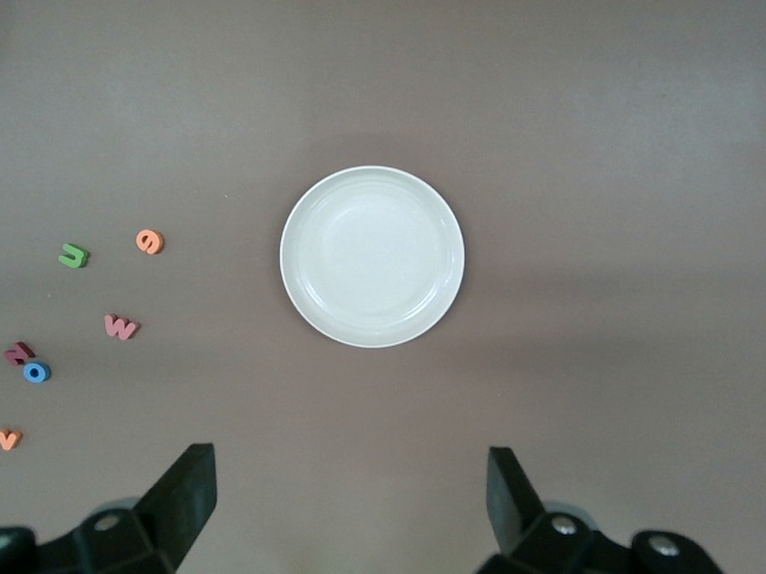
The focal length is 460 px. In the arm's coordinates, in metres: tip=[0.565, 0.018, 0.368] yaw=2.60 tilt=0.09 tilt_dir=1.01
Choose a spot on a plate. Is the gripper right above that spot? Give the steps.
Plate: pixel (371, 250)
Going straight down, the gripper lands at: (373, 276)
Gap right in the image: about -0.001 m
Gap up in the image: about 0.029 m
Image right, in the arm's axes = (cos(yaw), sin(yaw)) = (cos(2.60), sin(2.60)) = (-0.857, 0.516)
Image up, in the arm's axes = (-sin(yaw), cos(yaw)) = (-0.516, -0.857)
Move = gap right * image right + gap up * image up = -0.001 * (-0.857, 0.516) + 0.029 * (-0.516, -0.857) = (-0.014, -0.025) m
Goal = tip + move = (0.565, 0.018) + (-0.014, -0.025) = (0.551, -0.007) m
Distance to move = sqrt((-0.014)^2 + (-0.025)^2) = 0.029 m
Lined up (within 0.02 m)? 0.029 >= 0.02, so no
